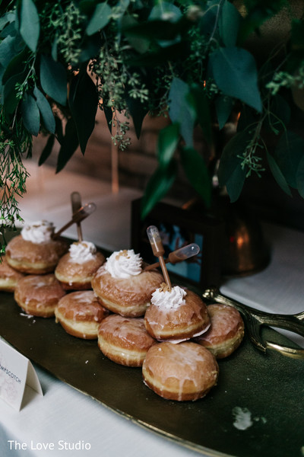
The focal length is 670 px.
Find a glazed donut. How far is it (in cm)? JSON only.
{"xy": [180, 370], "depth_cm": 75.3}
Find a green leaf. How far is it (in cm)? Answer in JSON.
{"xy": [83, 106], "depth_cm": 75.1}
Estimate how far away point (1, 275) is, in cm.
99.5
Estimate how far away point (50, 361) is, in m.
0.834
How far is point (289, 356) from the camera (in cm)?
83.7
